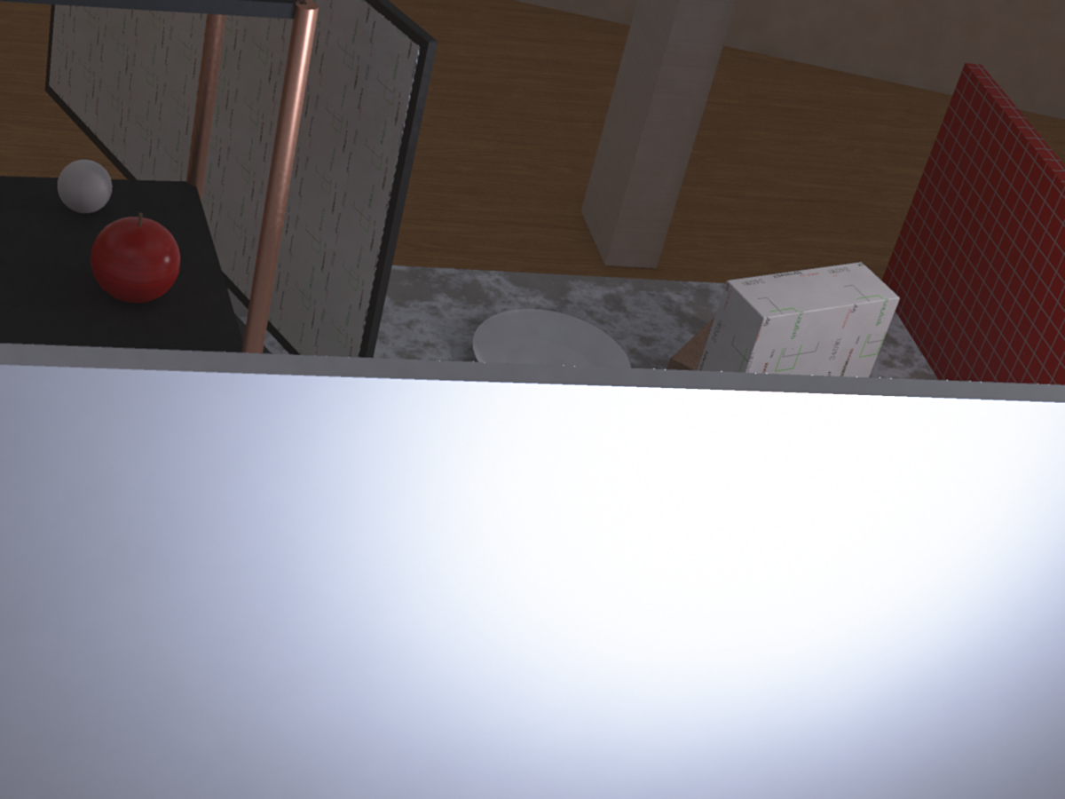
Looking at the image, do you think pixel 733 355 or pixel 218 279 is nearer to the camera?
pixel 218 279

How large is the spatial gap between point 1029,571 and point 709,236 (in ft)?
7.573

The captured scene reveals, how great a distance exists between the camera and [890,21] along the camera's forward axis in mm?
4291

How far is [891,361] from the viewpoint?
2080 millimetres

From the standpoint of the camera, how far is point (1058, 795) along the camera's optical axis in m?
1.545

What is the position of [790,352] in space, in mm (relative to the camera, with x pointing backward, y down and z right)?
(-1748, -42, 234)

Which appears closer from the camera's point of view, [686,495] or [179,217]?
[686,495]

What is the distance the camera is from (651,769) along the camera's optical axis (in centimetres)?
140.9

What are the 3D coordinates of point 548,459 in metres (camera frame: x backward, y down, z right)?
(-1.198, 0.037, 0.010)

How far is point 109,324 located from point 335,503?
0.268 m

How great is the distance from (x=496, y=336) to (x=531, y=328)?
0.147 ft

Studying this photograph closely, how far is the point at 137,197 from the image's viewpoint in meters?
1.485

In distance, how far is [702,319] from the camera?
6.781 feet

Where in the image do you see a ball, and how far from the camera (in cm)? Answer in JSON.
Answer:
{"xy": [84, 186], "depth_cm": 142.5}

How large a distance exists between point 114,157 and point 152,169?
74 mm

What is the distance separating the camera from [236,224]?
1652mm

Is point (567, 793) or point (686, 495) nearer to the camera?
point (686, 495)

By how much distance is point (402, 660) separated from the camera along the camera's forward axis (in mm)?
1280
